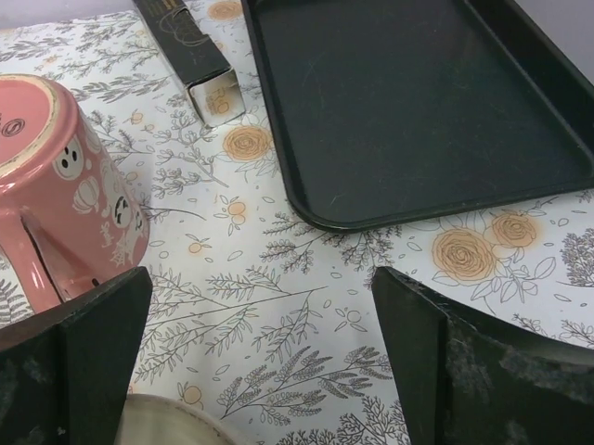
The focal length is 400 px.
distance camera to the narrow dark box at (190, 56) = 0.317 metres
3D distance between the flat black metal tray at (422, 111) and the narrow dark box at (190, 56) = 0.195 metres
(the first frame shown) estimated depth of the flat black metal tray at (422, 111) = 0.342 metres
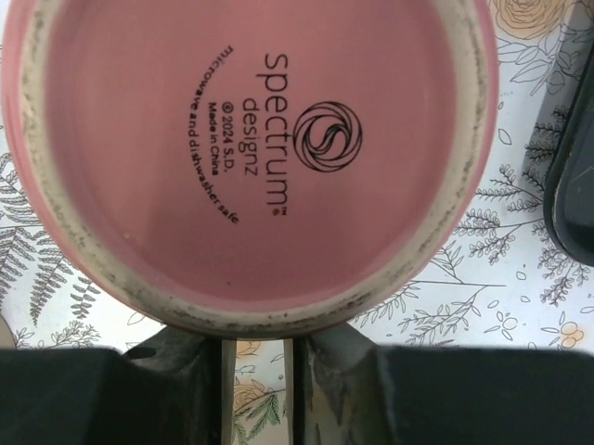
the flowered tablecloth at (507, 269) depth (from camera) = 0.221 metres
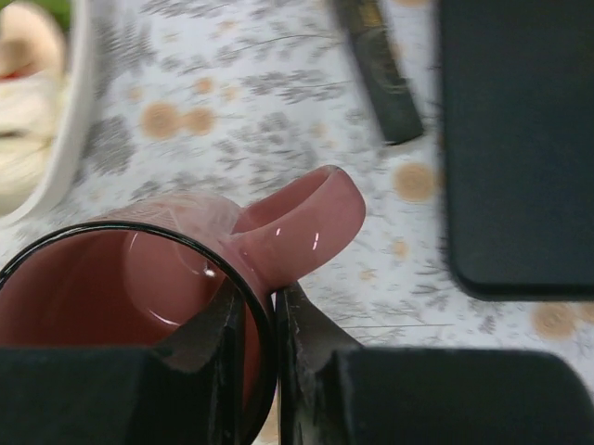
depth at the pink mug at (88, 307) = 0.152 metres
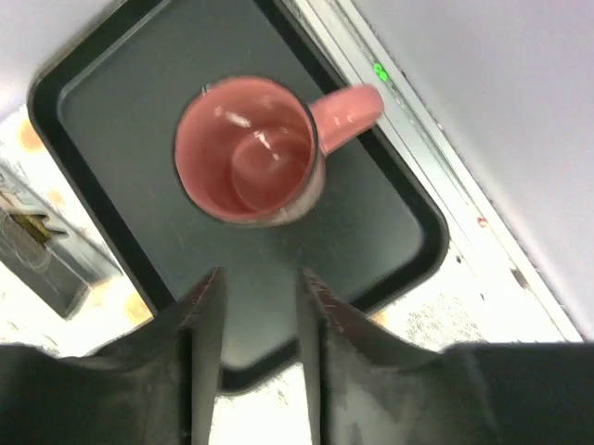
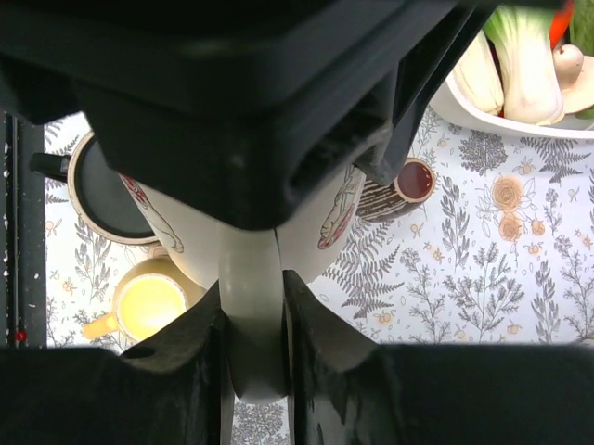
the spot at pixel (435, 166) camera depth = 0.485 metres
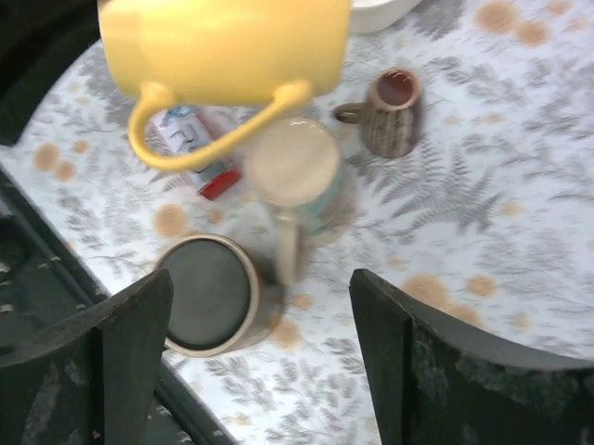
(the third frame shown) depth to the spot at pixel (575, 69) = 0.422 metres
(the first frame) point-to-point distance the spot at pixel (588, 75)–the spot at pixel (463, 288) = 0.279 metres
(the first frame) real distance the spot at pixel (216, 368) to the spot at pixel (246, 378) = 0.019 metres
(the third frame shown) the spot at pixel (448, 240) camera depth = 0.398 metres
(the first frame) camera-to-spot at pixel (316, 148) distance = 0.322 metres
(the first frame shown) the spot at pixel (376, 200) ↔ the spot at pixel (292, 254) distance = 0.073 metres
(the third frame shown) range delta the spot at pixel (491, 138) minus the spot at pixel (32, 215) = 0.086 metres
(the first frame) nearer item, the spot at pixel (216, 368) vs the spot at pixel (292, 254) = the spot at pixel (216, 368)
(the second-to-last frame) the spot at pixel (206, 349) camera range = 0.080 metres
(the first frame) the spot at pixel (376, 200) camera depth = 0.294 metres
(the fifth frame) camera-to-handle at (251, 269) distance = 0.099 metres
